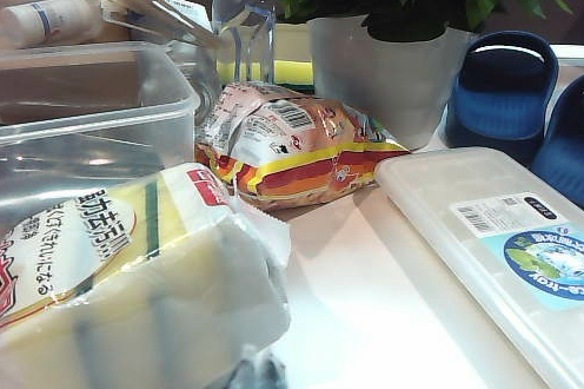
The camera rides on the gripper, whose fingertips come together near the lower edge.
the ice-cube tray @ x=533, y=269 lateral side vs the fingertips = right
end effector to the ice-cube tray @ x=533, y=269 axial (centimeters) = 17.0
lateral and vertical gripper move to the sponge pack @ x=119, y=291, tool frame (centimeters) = left 6.3, down 4.7
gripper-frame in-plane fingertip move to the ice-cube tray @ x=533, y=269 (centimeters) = right 14.1, down 9.6
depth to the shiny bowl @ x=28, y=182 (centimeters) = 31.6
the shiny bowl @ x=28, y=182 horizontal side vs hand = left
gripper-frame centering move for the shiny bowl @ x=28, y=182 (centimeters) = left 15.1, down 5.5
